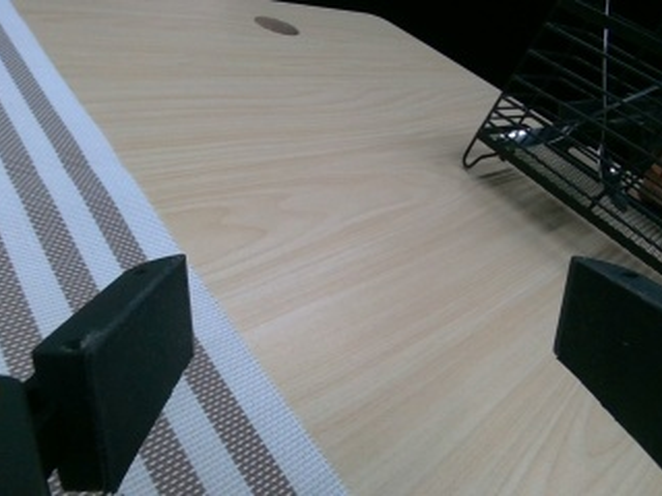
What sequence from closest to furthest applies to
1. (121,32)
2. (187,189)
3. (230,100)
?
(187,189)
(230,100)
(121,32)

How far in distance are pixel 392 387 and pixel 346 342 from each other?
0.026 m

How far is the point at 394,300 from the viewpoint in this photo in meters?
0.217

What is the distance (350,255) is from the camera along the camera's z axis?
0.233 m

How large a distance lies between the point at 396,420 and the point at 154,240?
12.6 centimetres

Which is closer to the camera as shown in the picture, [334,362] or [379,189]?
[334,362]

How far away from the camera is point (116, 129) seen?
9.92 inches

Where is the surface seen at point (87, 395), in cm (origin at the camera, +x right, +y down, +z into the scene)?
(-3.3, 2.0, 6.1)

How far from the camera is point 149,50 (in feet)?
1.117

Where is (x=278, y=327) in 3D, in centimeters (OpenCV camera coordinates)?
(-2.2, 3.3, 18.4)

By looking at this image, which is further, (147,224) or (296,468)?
(147,224)

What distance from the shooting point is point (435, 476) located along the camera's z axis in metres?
0.157

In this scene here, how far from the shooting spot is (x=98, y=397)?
62 mm

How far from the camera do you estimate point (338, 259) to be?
228 millimetres

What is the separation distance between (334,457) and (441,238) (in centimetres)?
15.8

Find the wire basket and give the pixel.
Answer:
(623, 145)

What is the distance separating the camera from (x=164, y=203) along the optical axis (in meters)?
0.218

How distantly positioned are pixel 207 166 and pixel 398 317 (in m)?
0.134
